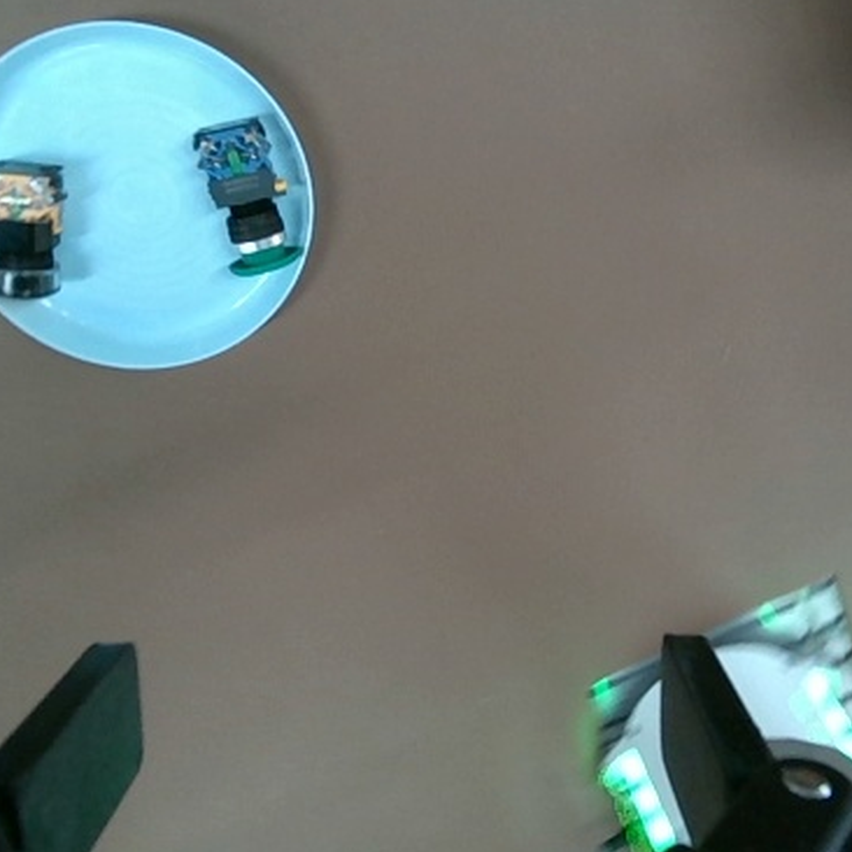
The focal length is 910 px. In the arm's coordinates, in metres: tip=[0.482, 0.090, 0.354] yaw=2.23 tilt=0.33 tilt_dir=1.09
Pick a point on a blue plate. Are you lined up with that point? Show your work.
Blue plate: at (129, 331)
Going straight down, the gripper lands at: (346, 183)
Offset right in the image ~ -0.127 m
Offset up in the image ~ -0.076 m
Image right, in the arm's axes = (cos(yaw), sin(yaw)) = (cos(2.23), sin(2.23)) = (-0.612, 0.790)
Image up, in the arm's axes = (-sin(yaw), cos(yaw)) = (-0.790, -0.612)
Move = offset right * image right + offset up * image up = -0.127 * (-0.612, 0.790) + (-0.076) * (-0.790, -0.612) = (0.138, -0.054) m
Target = tip + move = (0.482, 0.090) + (0.138, -0.054) = (0.620, 0.036) m
Length of the move = sqrt(0.138**2 + (-0.054)**2) = 0.148 m
Lined up (within 0.02 m)? 0.148 >= 0.02, so no
